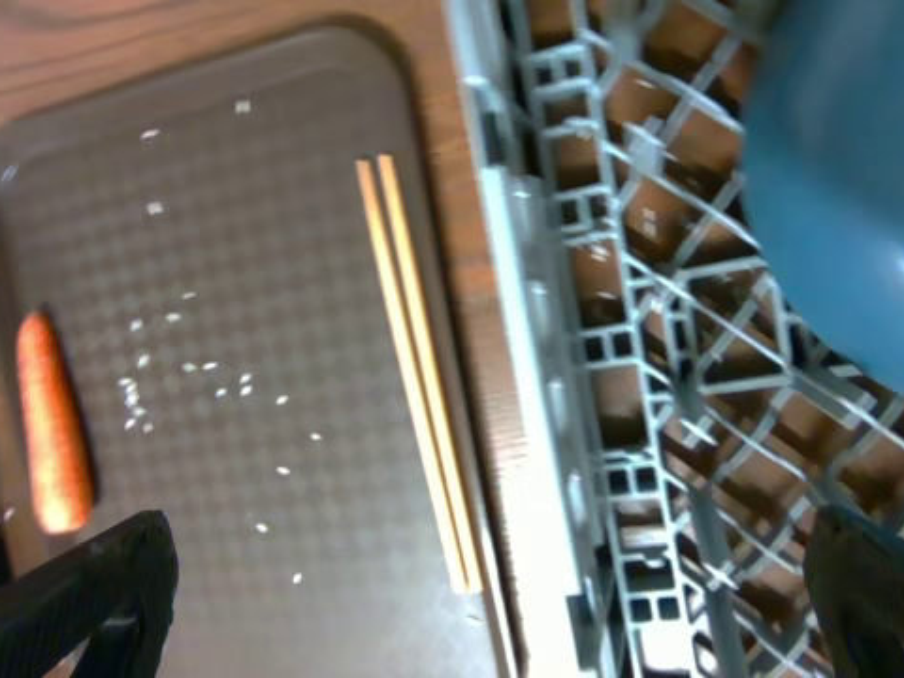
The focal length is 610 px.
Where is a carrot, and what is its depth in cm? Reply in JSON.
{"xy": [59, 471], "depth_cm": 36.9}
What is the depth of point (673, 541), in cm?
30.1
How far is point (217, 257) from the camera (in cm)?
35.3
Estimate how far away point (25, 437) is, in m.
0.403
